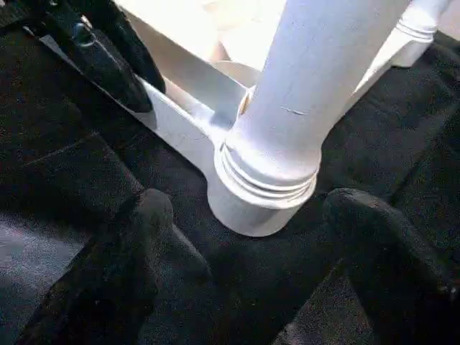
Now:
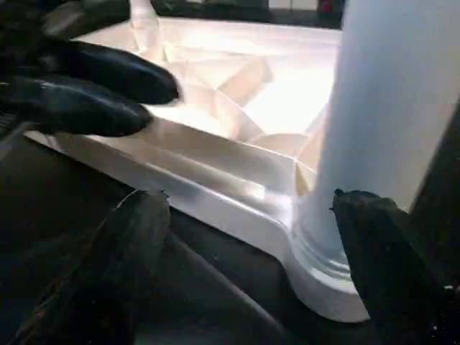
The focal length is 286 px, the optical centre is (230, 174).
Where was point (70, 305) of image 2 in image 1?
on the gripper
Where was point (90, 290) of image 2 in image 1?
on the gripper
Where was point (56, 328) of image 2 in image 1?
on the gripper
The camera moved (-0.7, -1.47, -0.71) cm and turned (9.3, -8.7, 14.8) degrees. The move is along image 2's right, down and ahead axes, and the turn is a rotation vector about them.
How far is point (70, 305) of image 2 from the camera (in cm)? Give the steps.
Match in image 1: it moves with the camera, so can't triangulate
Estimated depth ≈ 5.8 cm
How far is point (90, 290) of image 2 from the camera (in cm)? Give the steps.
Match in image 1: it moves with the camera, so can't triangulate
Estimated depth ≈ 6.2 cm
